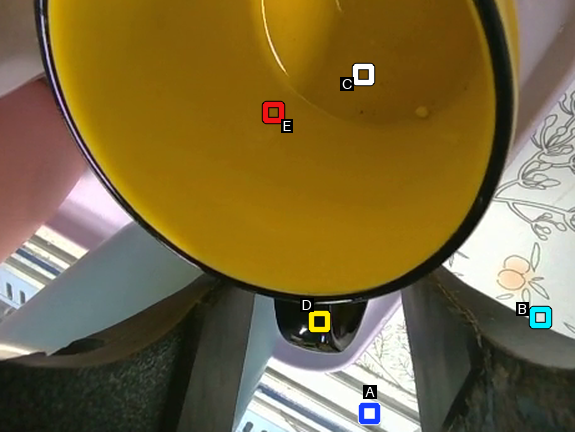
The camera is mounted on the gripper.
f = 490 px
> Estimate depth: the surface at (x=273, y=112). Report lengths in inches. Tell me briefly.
The depth is 5.8 inches.
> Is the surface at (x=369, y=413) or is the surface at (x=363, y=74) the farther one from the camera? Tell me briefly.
Farther: the surface at (x=369, y=413)
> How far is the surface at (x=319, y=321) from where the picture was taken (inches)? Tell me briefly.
It's roughly 5.3 inches from the lens.
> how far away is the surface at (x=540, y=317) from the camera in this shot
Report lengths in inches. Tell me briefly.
7.5 inches from the camera.
